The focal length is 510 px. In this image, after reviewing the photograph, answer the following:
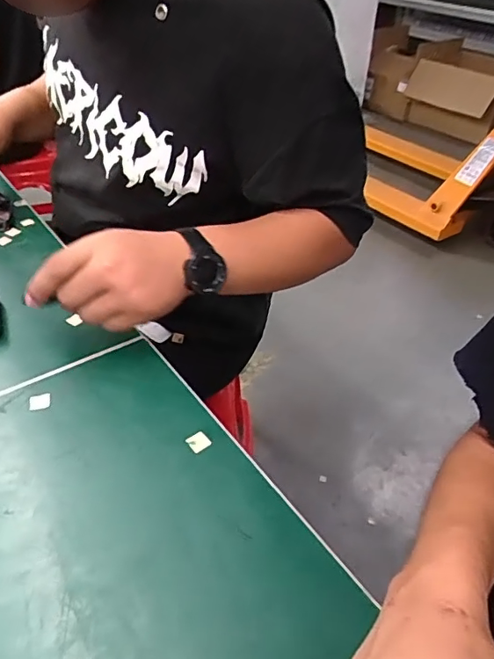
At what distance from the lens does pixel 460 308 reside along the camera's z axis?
184.8 cm

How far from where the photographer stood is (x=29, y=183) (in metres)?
1.686

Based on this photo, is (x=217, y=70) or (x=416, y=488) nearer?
(x=217, y=70)

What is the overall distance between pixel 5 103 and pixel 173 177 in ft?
0.961

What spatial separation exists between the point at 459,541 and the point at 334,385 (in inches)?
46.43

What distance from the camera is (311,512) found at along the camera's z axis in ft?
3.770

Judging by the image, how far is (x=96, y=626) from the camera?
0.301m

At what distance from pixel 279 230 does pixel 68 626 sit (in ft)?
1.333

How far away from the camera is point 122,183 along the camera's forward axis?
0.601 meters

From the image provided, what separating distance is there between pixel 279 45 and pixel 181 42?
9.9 centimetres

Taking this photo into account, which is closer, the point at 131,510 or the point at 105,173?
the point at 131,510

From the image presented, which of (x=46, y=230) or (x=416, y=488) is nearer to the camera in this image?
(x=46, y=230)

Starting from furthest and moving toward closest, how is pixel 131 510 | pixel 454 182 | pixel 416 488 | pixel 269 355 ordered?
pixel 454 182 > pixel 269 355 > pixel 416 488 > pixel 131 510

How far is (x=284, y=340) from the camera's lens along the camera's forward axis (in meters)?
1.582

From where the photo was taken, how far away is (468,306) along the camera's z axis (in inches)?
73.40

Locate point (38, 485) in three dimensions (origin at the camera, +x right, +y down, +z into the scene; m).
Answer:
(-0.153, 0.114, 0.371)

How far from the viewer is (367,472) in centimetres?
122.1

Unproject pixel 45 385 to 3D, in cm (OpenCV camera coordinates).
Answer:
(-17.6, 4.9, 44.4)

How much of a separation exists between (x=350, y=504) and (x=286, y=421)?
0.276 meters

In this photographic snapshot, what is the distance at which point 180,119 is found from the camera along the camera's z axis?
0.536m

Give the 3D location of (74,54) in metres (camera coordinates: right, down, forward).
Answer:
(-0.201, -0.321, 0.591)

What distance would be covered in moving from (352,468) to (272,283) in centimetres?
80.1

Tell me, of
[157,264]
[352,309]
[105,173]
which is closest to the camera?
[157,264]
